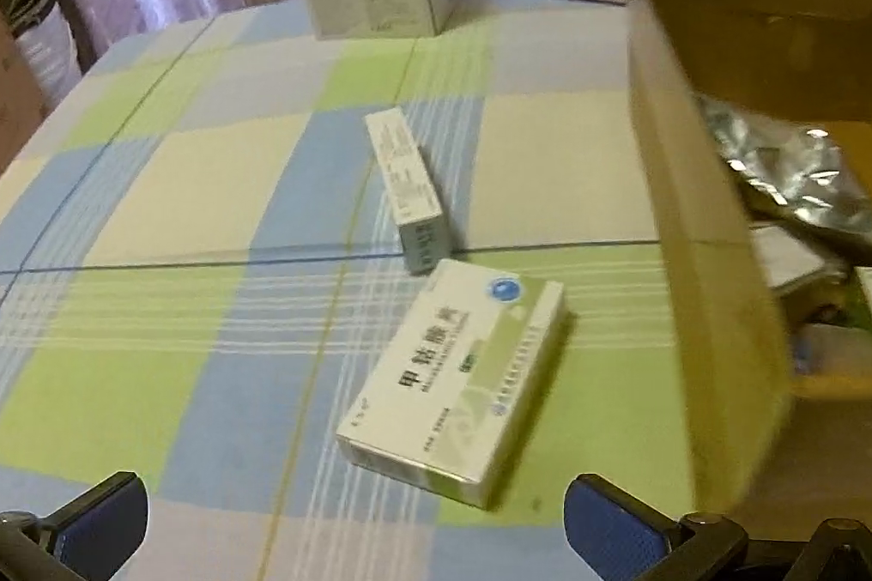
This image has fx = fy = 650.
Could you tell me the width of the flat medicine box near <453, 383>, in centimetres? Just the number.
7.6
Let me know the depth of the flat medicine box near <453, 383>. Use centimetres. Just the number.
28.9
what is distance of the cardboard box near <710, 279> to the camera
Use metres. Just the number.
0.214
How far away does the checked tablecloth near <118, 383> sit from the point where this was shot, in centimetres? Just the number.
37.4
